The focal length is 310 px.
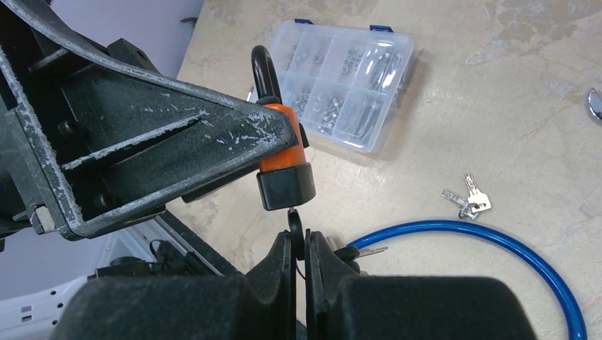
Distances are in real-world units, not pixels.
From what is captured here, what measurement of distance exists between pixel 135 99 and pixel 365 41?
0.983 ft

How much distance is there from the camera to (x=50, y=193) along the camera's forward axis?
103mm

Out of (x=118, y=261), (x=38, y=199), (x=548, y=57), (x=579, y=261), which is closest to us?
(x=38, y=199)

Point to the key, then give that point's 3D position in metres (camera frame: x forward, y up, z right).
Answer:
[295, 228], at (0.134, -0.024, -0.005)

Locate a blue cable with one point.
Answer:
(433, 225)

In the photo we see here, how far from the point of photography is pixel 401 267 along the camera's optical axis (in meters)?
0.341

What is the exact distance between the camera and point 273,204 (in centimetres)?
12.4

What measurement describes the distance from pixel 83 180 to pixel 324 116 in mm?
292

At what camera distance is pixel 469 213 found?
1.015 ft

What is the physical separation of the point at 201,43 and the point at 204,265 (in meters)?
0.421

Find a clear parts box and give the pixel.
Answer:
[351,85]

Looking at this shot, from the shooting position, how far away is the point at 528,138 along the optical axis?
11.50 inches

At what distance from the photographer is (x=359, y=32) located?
35.9 cm

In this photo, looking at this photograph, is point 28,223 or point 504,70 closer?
point 28,223

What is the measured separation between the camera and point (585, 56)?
0.909ft

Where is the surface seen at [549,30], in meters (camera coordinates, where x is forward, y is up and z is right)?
(0.294, 0.139, 0.235)

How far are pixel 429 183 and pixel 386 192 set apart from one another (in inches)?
1.94

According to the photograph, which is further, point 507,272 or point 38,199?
point 507,272

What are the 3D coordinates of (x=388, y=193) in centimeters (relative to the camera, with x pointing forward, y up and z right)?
(35.9, -2.3, 9.6)

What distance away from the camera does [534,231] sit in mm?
280
